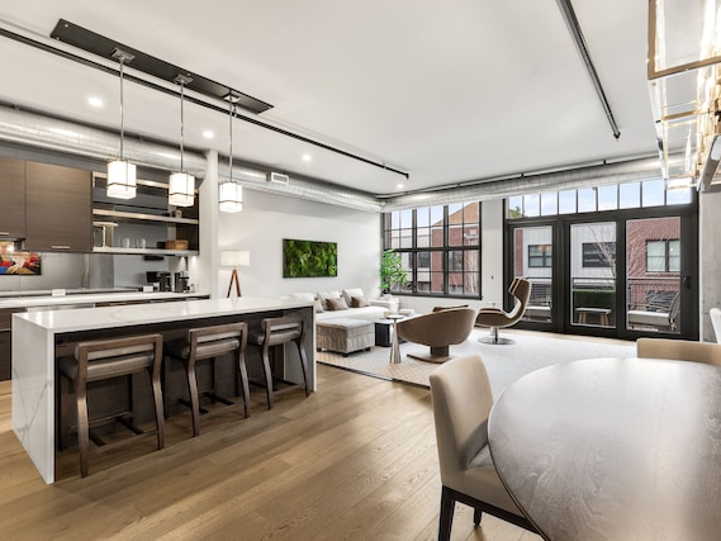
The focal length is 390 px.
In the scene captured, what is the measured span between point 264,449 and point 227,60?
3.02 meters

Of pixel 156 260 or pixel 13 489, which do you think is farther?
pixel 156 260

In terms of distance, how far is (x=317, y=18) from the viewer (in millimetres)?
2692

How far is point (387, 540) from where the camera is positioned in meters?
1.82

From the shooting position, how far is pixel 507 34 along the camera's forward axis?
2962mm

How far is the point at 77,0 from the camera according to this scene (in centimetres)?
242

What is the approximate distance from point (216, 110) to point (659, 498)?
4435 mm

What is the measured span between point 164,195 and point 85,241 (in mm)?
1339

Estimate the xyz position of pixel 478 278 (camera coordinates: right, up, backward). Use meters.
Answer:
(2.52, -0.16, -8.58)

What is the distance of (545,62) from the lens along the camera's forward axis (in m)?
3.35

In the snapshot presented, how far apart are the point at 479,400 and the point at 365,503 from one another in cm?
93

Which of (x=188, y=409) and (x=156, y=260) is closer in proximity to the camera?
(x=188, y=409)

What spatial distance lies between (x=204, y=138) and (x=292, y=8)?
279cm

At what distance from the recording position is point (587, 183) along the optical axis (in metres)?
6.26

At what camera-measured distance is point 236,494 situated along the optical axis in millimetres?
2155

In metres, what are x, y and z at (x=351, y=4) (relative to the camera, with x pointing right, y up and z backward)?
(-0.06, 1.74, -2.57)

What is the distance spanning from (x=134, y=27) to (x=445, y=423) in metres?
3.23

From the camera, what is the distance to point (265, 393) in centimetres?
382

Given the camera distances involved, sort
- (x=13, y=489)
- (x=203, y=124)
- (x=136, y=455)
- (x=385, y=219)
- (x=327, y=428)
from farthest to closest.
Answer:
(x=385, y=219) → (x=203, y=124) → (x=327, y=428) → (x=136, y=455) → (x=13, y=489)

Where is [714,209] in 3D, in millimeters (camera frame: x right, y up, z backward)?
(4877, 842, -5662)

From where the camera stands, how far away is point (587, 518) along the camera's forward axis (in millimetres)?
719

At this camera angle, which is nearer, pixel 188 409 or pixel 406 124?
pixel 188 409

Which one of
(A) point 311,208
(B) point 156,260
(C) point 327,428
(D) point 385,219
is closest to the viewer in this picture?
(C) point 327,428
